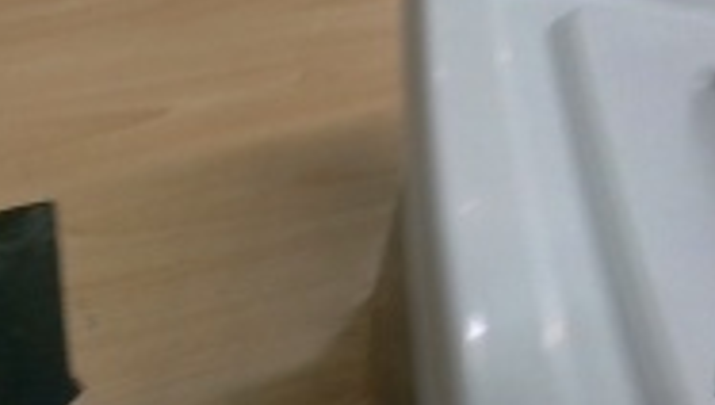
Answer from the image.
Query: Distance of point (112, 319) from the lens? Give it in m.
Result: 0.276
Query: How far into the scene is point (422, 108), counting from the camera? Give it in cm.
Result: 17.2
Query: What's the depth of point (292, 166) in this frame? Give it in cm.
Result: 34.4
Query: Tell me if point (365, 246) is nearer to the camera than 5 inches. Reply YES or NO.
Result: NO
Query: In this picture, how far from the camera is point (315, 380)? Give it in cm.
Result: 27.8
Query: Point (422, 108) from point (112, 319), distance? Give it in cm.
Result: 15.3
